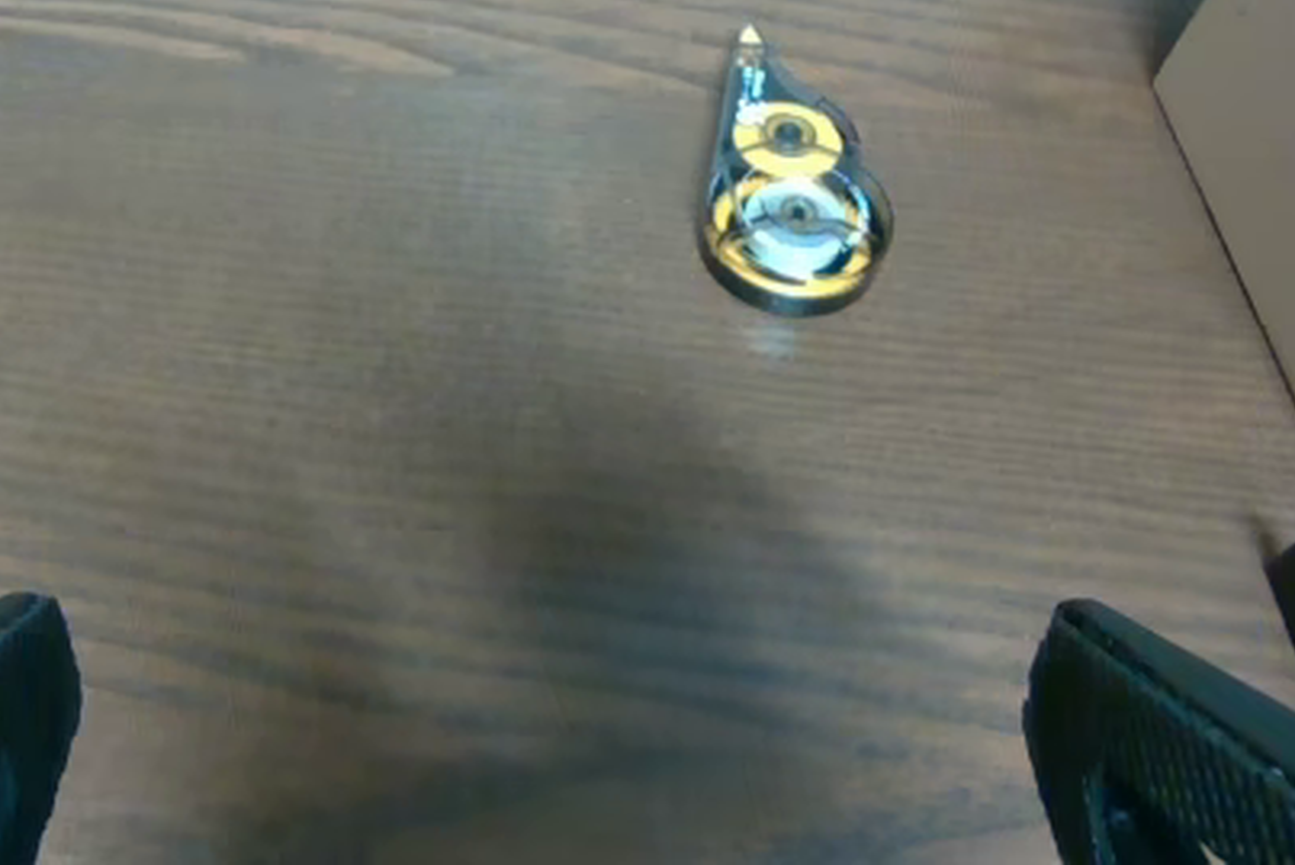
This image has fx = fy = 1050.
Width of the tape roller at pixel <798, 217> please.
~0.044 meters
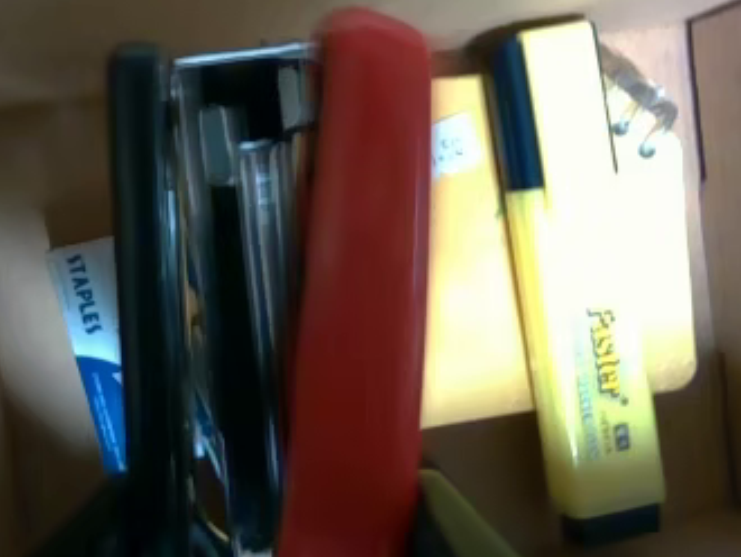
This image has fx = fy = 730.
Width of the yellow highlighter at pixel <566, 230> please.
~0.022 meters
